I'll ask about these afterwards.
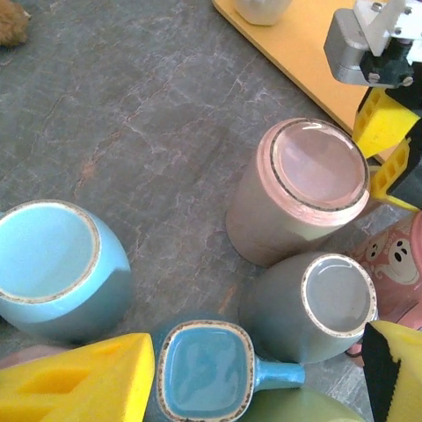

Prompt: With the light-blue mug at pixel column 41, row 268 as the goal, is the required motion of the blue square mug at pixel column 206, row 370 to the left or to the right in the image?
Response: Left

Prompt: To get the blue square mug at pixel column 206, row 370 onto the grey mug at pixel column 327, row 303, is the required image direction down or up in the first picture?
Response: Up

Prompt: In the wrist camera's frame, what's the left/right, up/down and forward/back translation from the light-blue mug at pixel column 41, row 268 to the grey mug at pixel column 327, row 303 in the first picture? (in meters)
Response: Right: 0.154 metres, then down: 0.027 metres, then forward: 0.036 metres

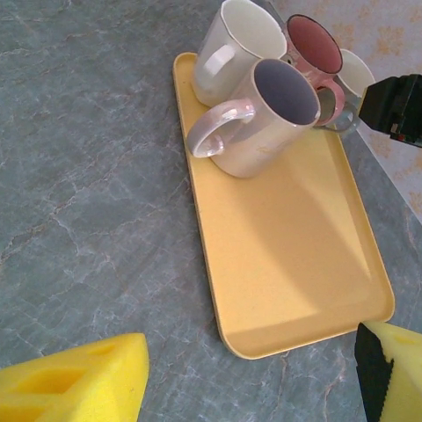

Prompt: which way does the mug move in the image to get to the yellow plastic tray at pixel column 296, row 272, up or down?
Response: Down

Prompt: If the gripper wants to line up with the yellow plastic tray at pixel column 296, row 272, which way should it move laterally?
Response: Right

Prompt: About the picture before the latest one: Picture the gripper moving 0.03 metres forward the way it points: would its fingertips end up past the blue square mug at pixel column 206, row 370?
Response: No

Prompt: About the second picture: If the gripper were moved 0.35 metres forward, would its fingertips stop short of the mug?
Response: No

